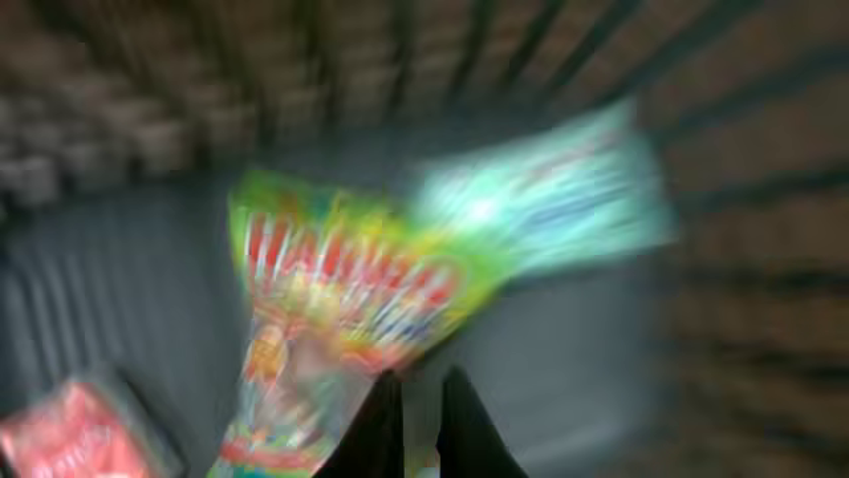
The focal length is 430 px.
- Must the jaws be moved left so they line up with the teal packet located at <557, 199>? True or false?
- false
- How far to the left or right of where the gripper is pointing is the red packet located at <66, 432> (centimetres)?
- 17.4 centimetres to the left
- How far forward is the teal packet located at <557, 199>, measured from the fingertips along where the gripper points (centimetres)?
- approximately 15.0 centimetres
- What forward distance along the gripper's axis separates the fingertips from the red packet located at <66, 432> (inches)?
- approximately 2.9 inches
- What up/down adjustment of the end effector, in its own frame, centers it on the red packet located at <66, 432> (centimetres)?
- 10.3 centimetres down
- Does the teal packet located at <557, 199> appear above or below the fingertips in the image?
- above
